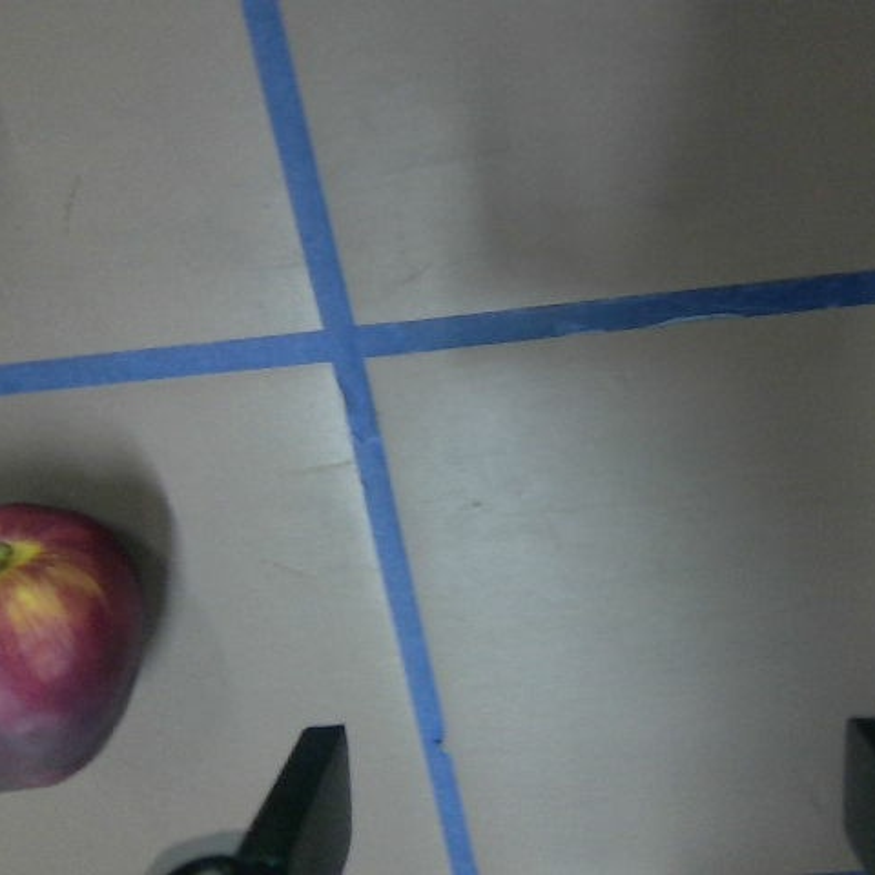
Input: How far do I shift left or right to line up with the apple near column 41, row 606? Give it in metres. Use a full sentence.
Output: Lining my fingers up with the apple near column 41, row 606 takes a sideways move of 0.147 metres to the left.
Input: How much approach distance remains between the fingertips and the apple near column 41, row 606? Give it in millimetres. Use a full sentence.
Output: Ignoring sideways offset, the apple near column 41, row 606 is ahead of the fingertips along the gripper's axis by 73 millimetres.
